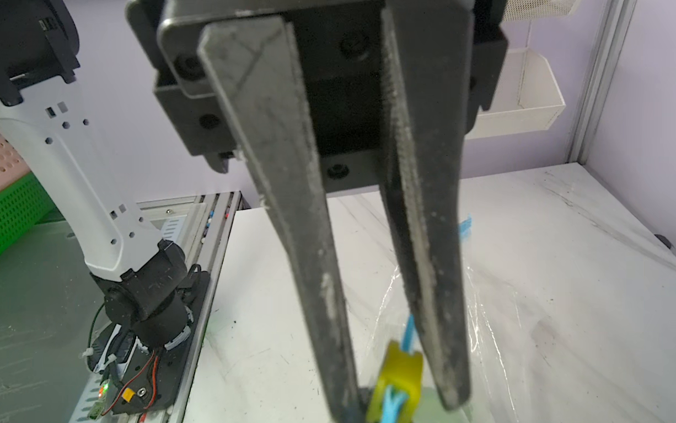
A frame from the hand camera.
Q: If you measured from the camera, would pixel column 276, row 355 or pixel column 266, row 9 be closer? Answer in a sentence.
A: Comparing pixel column 276, row 355 and pixel column 266, row 9, the smaller distance from the camera belongs to pixel column 266, row 9.
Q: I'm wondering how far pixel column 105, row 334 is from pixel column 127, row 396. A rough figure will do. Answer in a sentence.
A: Pixel column 127, row 396 and pixel column 105, row 334 sit about 13 centimetres from each other.
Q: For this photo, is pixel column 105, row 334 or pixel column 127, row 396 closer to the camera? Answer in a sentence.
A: Of pixel column 105, row 334 and pixel column 127, row 396, the camera is closer to pixel column 127, row 396.
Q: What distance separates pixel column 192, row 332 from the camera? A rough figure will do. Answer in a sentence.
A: In this image, the depth of pixel column 192, row 332 is roughly 54 centimetres.
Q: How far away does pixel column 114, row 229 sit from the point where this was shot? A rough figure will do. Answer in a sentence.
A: The picture puts pixel column 114, row 229 at a depth of 42 centimetres.
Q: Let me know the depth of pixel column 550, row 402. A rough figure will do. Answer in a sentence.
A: Pixel column 550, row 402 has a depth from the camera of 41 centimetres.
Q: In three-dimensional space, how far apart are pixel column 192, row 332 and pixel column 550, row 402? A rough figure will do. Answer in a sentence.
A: The actual distance between pixel column 192, row 332 and pixel column 550, row 402 is close to 46 centimetres.
